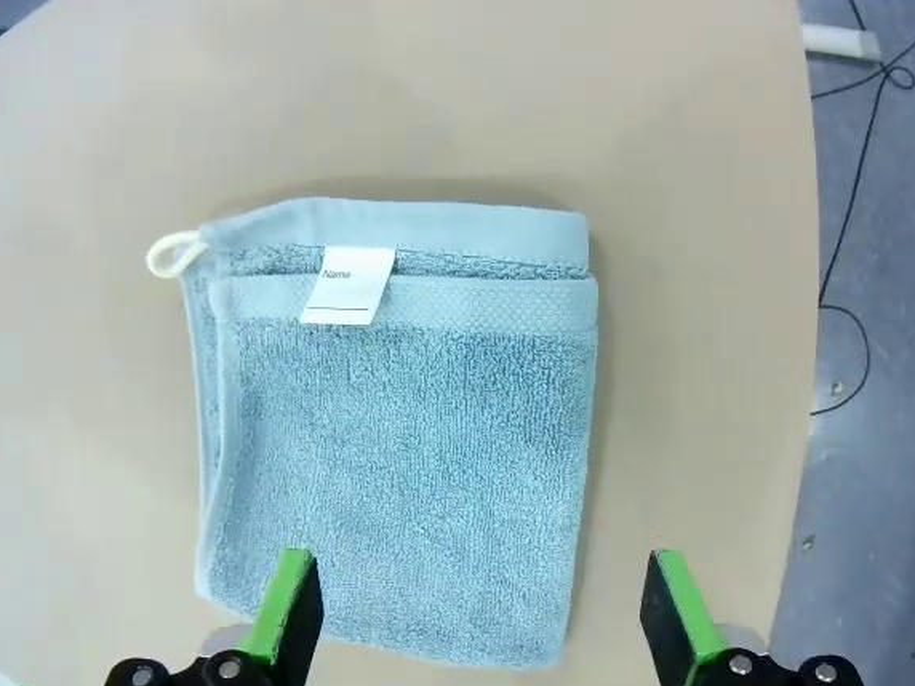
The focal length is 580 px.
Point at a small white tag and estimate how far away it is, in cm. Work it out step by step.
Location: (346, 295)
Endpoints: (334, 324), (362, 249)
Apparent size = √((362 − 334)² + (324 − 249)²) = 80 px
True size ≈ 3.0 cm
Depth = focal length × true size / apparent size = 580 × 3.0 / 80 = 21.8 cm
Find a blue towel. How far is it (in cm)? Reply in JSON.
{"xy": [407, 448], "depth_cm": 21.7}
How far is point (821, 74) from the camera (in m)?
0.87
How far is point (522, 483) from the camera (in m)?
0.21
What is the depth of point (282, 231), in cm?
21.7
